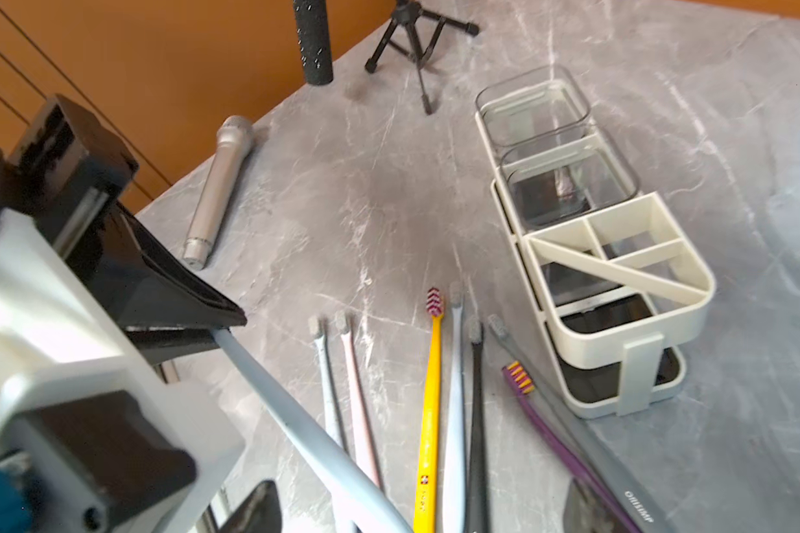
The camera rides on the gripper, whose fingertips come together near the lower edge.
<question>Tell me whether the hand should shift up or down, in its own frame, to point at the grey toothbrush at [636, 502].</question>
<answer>down</answer>
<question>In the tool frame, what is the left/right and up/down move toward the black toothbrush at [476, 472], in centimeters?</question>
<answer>3.6 right / 17.2 down</answer>
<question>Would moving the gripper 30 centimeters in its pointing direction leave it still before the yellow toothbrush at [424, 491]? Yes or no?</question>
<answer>no</answer>
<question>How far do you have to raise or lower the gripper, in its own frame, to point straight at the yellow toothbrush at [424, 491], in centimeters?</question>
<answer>18.4 down</answer>
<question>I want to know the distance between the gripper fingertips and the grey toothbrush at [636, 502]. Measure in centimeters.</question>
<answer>23.1</answer>
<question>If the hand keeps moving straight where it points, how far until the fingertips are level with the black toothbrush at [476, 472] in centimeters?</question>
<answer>14.4</answer>
